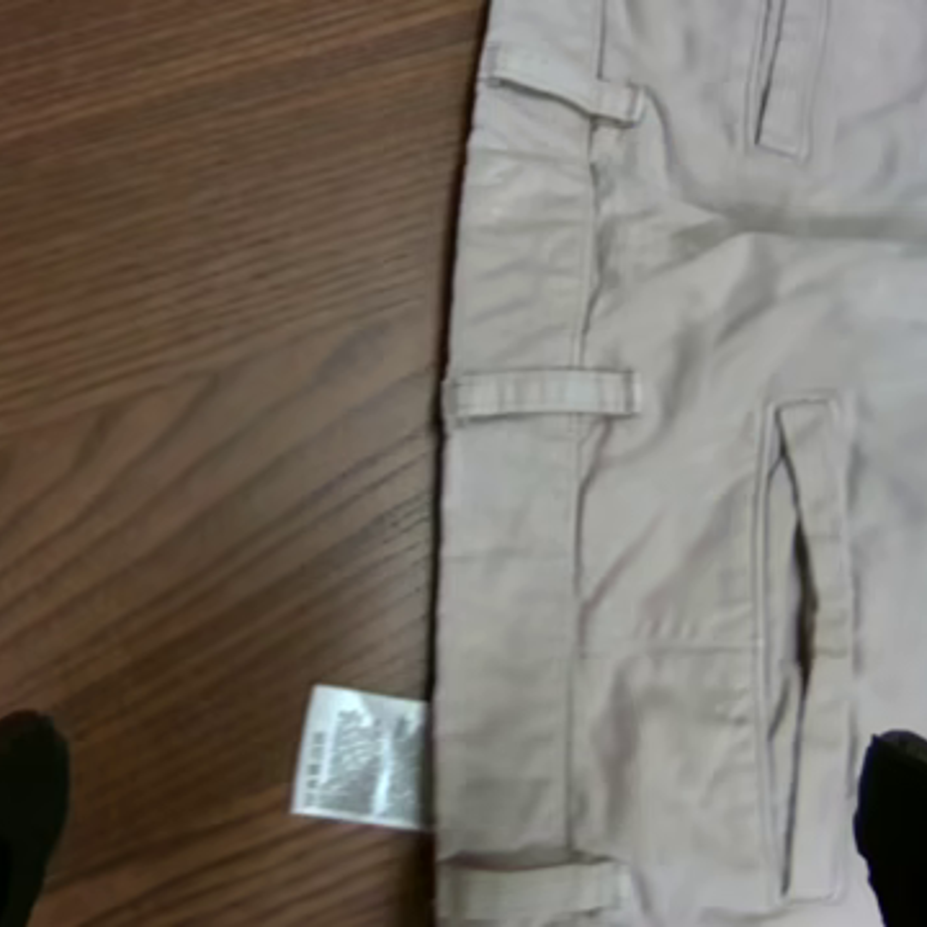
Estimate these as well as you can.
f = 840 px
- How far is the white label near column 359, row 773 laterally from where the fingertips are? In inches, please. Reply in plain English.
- Centering the tool tip on the white label near column 359, row 773 calls for a sideways translation of 1.2 in to the left.
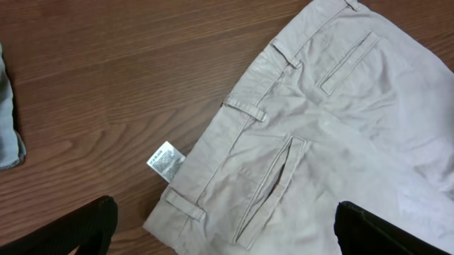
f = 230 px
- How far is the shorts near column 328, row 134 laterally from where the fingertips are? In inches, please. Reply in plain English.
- Centering the tool tip on the shorts near column 328, row 134 calls for a sideways translation of 5.2 in to the right.
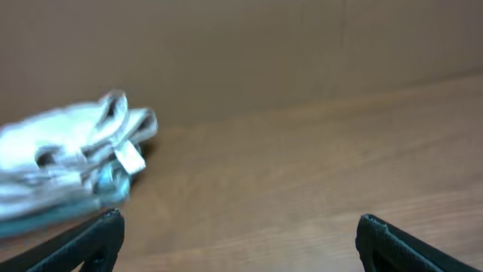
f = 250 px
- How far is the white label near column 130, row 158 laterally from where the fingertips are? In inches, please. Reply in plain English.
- Centering the tool tip on the white label near column 130, row 158 calls for a sideways translation of 7.4 in to the left.
